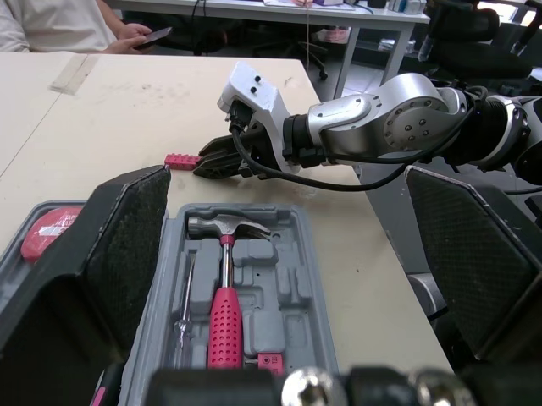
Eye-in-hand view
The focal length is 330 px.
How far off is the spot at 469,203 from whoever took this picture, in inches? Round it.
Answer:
3 inches
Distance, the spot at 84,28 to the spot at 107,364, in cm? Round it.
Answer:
109 centimetres
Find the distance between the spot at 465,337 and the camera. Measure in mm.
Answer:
73 millimetres
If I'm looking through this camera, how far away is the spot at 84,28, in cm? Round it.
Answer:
90 centimetres
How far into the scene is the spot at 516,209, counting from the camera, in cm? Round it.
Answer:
7 centimetres
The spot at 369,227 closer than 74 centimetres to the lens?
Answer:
Yes
